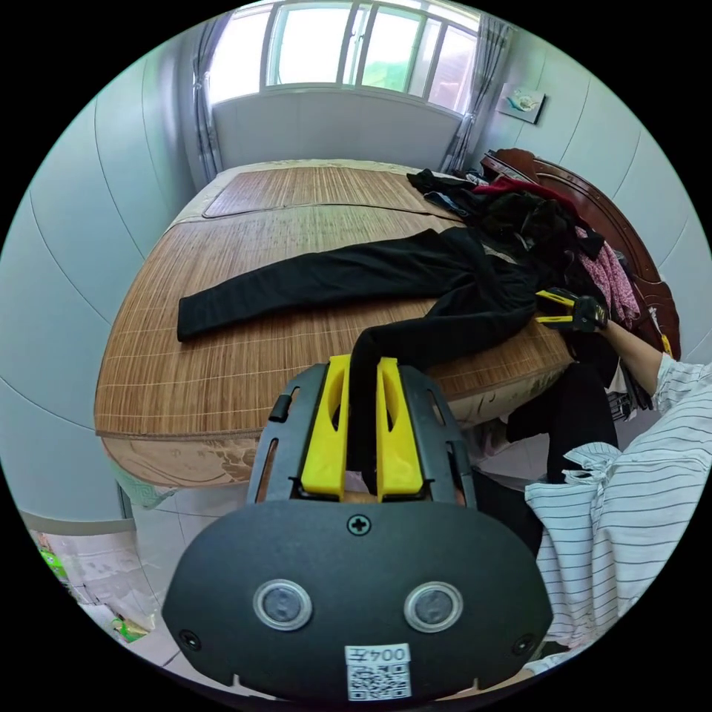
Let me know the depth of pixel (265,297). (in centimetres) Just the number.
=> 49.7
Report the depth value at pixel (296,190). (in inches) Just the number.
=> 32.7
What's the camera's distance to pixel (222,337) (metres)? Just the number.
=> 0.439
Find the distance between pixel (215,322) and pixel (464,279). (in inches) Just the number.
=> 29.1
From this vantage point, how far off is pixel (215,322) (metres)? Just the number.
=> 0.444
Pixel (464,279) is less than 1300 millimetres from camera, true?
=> Yes
